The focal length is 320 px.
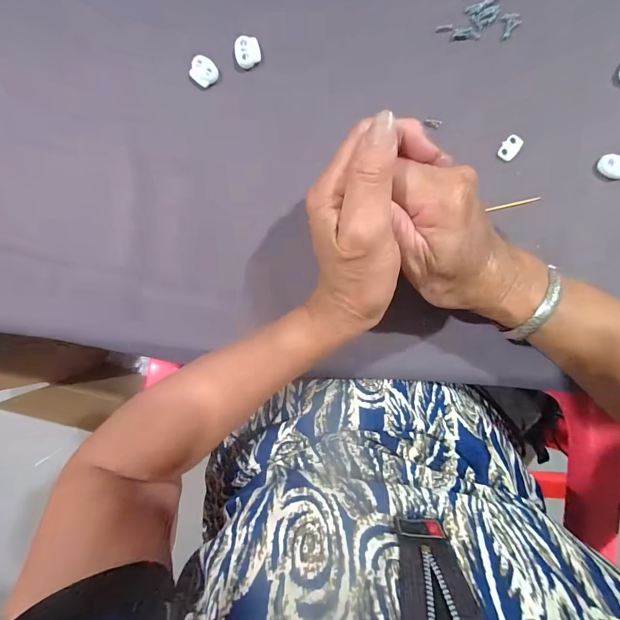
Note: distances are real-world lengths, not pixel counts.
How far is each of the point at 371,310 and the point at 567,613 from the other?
6.71 inches

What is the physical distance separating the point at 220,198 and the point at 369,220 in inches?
21.19

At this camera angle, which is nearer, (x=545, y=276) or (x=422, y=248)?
(x=422, y=248)

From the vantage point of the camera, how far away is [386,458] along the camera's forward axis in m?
0.22

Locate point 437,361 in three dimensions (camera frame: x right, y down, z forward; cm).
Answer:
(10.8, 4.3, 26.7)

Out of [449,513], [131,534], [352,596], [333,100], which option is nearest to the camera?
[352,596]

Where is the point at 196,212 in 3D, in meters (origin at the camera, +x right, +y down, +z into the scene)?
(-0.211, -0.180, 0.587)

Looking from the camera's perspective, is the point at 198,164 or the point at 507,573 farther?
the point at 198,164

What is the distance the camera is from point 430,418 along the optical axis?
25.8 cm

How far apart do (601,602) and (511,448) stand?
0.13 meters

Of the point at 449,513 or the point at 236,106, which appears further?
the point at 236,106

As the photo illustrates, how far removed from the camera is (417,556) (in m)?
0.17

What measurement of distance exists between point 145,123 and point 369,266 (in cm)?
50.5

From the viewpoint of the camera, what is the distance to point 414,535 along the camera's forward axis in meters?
0.18

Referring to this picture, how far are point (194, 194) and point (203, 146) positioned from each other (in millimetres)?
87

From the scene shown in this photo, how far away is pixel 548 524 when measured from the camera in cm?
19.7

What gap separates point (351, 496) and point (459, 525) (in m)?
0.06

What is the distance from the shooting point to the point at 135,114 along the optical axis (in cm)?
47.2

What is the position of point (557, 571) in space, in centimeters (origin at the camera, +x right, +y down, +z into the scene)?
(13.2, 14.0, 16.9)

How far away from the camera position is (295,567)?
159 mm

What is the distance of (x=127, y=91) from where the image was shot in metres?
0.46

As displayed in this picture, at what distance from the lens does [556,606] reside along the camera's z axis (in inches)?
5.93

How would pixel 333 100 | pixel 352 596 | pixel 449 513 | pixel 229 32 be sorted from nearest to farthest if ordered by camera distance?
pixel 352 596, pixel 449 513, pixel 229 32, pixel 333 100
